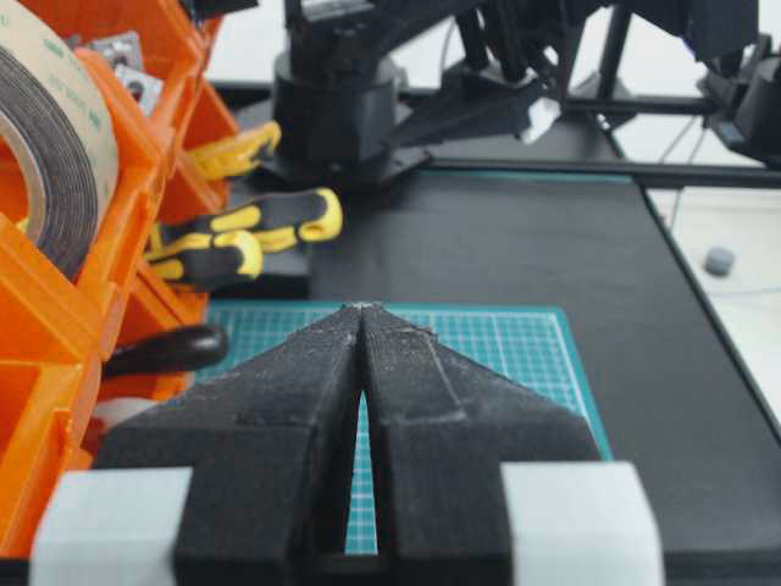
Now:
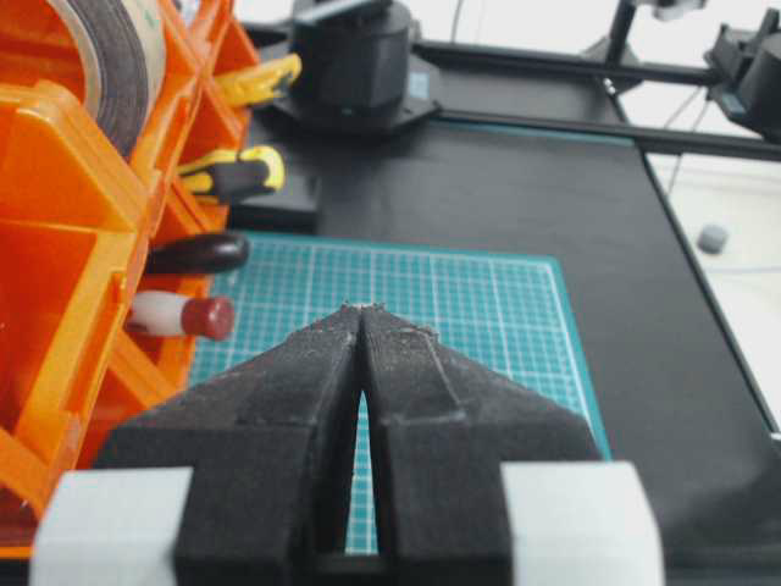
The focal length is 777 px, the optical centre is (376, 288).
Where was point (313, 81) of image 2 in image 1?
[299, 139]
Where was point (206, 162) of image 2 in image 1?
[178, 249]
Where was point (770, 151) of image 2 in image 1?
[772, 179]
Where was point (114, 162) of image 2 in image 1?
[56, 285]
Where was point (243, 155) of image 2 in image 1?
[217, 240]
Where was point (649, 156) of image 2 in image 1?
[650, 192]
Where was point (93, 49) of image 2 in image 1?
[32, 156]
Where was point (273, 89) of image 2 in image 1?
[253, 159]
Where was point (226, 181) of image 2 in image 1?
[199, 268]
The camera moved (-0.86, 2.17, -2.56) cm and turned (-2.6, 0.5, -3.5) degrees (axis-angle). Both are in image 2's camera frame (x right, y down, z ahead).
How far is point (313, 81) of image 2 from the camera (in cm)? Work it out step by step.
Same point in image 1: (299, 139)
Lens distortion: small
Without the rotation = (299, 139) rotated by (2.6, -0.5, 3.5) degrees = (302, 97)
Disparity in y = 97 − 81 = 16 px
Pixels from centre = 97 − 288 = -191 px
Depth = (focal length × move down − pixels from centre × move ahead) ÷ disparity = (777 × 2.17 − (-191) × (-2.56)) ÷ 16 = (1686.09 − 488.96) ÷ 16 = 1197.13 ÷ 16 = 74.8 cm
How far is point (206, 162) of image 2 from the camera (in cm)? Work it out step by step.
Same point in image 1: (178, 249)
Lens distortion: small
Without the rotation = (178, 249) rotated by (2.6, -0.5, 3.5) degrees = (174, 201)
Disparity in y = 201 − 162 = 39 px
Pixels from centre = 201 − 288 = -87 px
Depth = (focal length × move down − pixels from centre × move ahead) ÷ disparity = (777 × 2.17 − (-87) × (-2.56)) ÷ 39 = (1686.09 − 222.72) ÷ 39 = 1463.37 ÷ 39 = 37.5 cm
